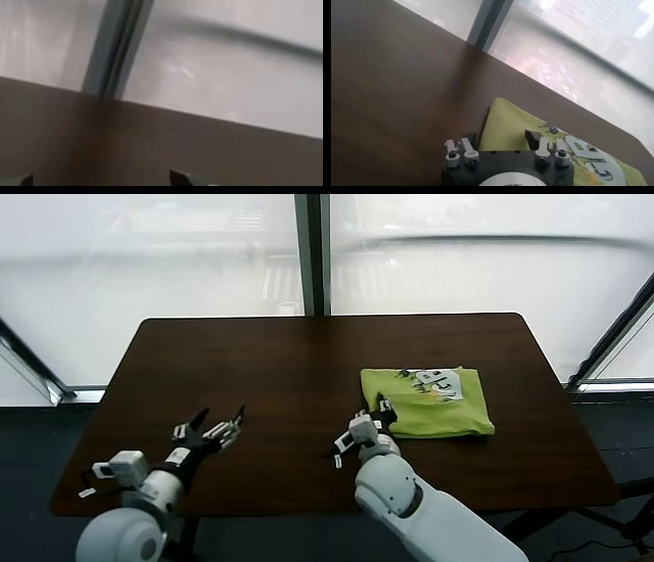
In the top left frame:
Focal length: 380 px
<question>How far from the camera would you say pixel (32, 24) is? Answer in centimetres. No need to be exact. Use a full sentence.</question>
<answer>Relative to the camera, pixel (32, 24) sits at a depth of 75 centimetres.</answer>
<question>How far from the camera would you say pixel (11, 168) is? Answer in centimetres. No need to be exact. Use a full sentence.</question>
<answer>Relative to the camera, pixel (11, 168) sits at a depth of 41 centimetres.</answer>
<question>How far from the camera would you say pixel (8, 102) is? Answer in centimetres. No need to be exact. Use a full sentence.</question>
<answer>Relative to the camera, pixel (8, 102) sits at a depth of 53 centimetres.</answer>
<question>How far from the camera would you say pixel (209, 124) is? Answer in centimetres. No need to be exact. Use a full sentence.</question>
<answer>Relative to the camera, pixel (209, 124) sits at a depth of 70 centimetres.</answer>
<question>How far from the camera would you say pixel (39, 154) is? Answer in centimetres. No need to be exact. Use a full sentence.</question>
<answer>Relative to the camera, pixel (39, 154) sits at a depth of 45 centimetres.</answer>
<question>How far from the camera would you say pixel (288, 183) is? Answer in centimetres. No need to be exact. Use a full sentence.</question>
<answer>Relative to the camera, pixel (288, 183) sits at a depth of 61 centimetres.</answer>
